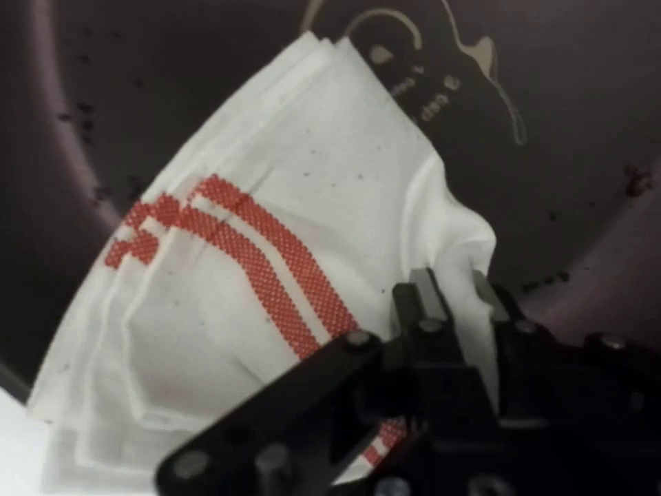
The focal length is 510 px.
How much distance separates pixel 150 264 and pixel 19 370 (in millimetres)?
70

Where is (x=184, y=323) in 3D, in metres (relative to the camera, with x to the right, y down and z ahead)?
(-0.046, 0.024, 0.160)

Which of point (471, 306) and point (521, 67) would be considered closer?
point (471, 306)

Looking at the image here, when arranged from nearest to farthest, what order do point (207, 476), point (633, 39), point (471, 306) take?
point (207, 476) < point (471, 306) < point (633, 39)

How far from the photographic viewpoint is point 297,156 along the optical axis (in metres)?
0.162

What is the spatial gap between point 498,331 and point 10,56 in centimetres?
18.0

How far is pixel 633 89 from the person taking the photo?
180mm

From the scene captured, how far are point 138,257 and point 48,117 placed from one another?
0.069m

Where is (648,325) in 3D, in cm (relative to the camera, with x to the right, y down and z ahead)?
(11.9, 2.9, 18.4)

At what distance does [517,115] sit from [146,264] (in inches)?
5.50

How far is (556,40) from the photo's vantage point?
0.176 metres

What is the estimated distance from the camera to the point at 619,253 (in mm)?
194

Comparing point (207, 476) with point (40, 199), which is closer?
point (207, 476)

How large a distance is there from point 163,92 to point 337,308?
100mm

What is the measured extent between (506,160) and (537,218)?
0.027 meters

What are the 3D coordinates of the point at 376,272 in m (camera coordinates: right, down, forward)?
(0.015, 0.008, 0.159)

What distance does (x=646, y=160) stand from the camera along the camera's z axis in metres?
0.188

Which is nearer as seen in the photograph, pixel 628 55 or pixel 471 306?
pixel 471 306

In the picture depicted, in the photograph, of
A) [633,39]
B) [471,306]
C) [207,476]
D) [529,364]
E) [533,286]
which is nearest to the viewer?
[207,476]

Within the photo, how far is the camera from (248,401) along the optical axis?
0.325 feet

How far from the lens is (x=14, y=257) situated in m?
0.187

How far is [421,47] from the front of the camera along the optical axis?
0.178 meters

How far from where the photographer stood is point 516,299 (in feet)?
0.693
